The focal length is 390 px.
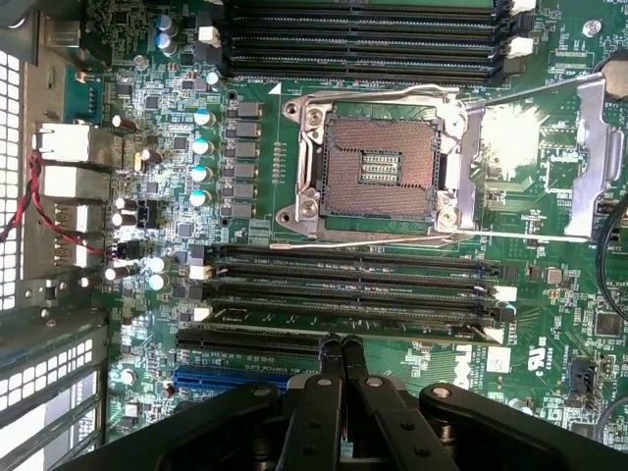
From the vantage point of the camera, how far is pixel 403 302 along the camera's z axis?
0.197 meters

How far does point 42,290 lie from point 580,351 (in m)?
0.270

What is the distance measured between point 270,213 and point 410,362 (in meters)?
0.107

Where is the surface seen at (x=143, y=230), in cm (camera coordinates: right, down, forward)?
(-9.2, -0.5, 20.8)

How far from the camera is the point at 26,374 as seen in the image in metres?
0.157

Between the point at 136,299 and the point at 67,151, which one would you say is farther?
the point at 136,299

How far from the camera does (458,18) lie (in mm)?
189

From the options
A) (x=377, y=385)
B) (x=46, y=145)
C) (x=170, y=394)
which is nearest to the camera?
(x=377, y=385)

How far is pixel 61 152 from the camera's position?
0.585 feet

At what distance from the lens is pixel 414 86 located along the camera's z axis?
19.0 cm

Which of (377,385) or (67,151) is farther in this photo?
(67,151)

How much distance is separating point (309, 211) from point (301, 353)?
0.241 feet

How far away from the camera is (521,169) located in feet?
0.636

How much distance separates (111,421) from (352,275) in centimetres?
15.9

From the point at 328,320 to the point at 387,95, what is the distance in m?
0.118

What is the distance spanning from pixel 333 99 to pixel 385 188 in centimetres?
5.3

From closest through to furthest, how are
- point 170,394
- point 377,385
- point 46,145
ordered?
point 377,385 < point 46,145 < point 170,394

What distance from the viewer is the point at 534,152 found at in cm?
19.3

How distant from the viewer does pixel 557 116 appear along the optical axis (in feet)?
0.628

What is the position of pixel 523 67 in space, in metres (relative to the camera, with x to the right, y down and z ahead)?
(0.100, -0.082, 0.182)

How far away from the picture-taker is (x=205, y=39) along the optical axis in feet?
0.601

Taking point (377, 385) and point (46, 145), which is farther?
point (46, 145)

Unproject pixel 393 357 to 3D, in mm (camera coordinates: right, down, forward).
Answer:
(42, 62, 202)
